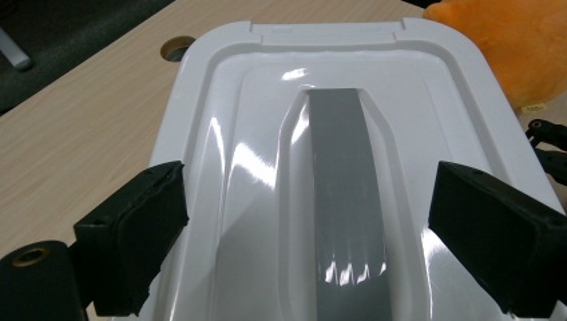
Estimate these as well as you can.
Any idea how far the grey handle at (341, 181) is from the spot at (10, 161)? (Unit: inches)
14 in
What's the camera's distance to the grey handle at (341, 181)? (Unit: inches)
5 in
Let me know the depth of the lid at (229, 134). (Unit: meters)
0.14 m
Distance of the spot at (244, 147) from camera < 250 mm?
yes
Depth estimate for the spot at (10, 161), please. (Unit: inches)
12 in
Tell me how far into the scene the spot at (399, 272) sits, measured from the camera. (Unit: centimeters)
11 cm
